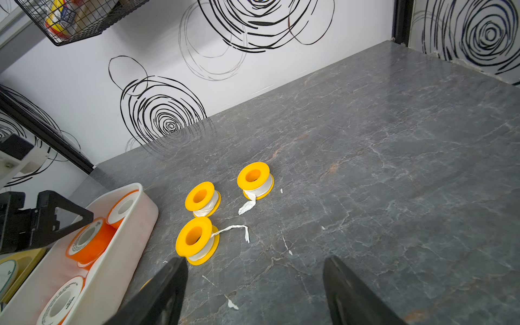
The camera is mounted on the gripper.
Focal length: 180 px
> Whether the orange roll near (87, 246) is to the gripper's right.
nope
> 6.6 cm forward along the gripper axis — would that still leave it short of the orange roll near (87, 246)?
yep
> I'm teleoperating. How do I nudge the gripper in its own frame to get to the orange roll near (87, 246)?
left 27.8 cm, then down 16.2 cm, then forward 14.5 cm
